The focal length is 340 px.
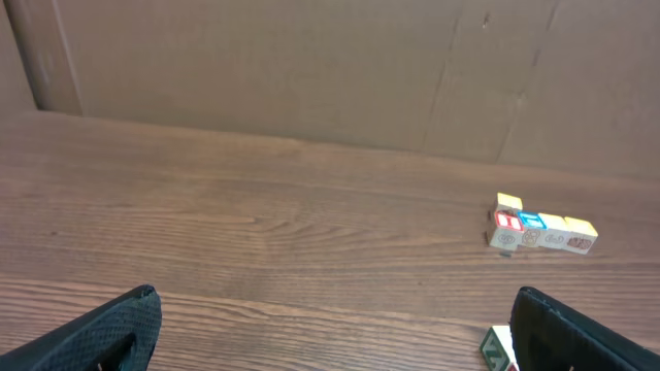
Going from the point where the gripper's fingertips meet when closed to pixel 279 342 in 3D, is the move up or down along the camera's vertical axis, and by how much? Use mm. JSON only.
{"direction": "down", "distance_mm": 91}

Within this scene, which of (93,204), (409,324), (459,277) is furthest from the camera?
(93,204)

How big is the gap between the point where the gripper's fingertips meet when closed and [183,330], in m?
0.22

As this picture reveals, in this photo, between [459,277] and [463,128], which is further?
[463,128]

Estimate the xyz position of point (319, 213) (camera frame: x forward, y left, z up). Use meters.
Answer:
(0.424, 0.015, -0.035)

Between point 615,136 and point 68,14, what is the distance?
979 mm

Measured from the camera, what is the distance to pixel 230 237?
36.7 centimetres

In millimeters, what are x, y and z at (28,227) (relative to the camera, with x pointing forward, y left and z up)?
(347, 318, -43)

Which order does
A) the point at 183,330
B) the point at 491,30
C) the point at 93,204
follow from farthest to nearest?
the point at 491,30
the point at 93,204
the point at 183,330

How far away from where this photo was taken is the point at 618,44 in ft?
1.73

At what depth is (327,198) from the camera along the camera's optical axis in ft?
1.50

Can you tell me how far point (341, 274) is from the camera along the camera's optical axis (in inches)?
13.33

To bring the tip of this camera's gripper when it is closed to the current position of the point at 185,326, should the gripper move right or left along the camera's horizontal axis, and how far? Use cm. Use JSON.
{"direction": "left", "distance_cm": 11.7}

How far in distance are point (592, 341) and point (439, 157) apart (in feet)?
1.92

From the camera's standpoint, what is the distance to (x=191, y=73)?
589 millimetres

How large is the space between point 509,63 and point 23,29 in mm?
835

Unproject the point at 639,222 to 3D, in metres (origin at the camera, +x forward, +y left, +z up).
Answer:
(0.493, -0.458, -0.053)

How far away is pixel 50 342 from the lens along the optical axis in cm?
6.1

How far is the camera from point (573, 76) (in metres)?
0.55

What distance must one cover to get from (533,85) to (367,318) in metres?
0.50

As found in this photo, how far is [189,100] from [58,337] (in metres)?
0.62

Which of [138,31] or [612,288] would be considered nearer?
[612,288]

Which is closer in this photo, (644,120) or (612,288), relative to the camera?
(612,288)

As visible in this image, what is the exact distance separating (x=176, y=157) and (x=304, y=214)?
0.781 ft

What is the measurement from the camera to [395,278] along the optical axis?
341mm

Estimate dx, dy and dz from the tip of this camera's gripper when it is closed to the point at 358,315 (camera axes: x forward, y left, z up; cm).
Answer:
(20.2, -2.5, -8.2)

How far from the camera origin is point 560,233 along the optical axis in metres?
0.40
